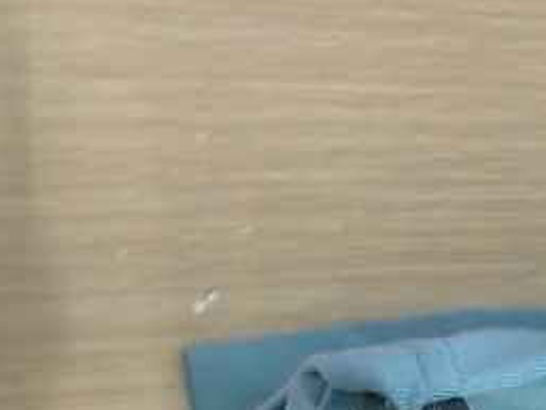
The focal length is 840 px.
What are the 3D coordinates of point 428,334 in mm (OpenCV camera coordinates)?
(107, 90, 569)

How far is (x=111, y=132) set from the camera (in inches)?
23.30

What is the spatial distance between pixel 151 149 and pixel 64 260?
0.306ft

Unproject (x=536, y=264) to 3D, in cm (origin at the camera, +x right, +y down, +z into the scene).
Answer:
(19.6, 4.3, 60.2)

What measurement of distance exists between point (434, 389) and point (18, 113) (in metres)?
0.497

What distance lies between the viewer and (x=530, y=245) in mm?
607

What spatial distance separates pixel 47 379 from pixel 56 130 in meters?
0.163

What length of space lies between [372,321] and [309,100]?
16.8cm

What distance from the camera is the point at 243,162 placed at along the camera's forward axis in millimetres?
597

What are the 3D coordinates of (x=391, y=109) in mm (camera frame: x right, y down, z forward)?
(89, -71, 627)

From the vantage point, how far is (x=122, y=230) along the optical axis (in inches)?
22.50

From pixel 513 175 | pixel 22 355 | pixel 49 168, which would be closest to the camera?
pixel 22 355

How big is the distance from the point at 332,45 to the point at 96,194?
7.96 inches

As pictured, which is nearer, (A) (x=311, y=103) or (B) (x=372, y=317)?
(B) (x=372, y=317)

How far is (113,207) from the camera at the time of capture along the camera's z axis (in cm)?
57.6

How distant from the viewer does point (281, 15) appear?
639 mm

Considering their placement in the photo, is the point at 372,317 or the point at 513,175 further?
the point at 513,175

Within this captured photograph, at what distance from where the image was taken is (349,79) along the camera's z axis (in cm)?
63.0

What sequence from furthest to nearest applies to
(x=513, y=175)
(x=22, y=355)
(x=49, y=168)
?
1. (x=513, y=175)
2. (x=49, y=168)
3. (x=22, y=355)

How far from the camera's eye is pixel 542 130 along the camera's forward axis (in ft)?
2.099

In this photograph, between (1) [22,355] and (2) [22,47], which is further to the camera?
(2) [22,47]

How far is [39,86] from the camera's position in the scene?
0.596 meters

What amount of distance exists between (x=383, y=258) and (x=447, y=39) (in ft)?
0.616
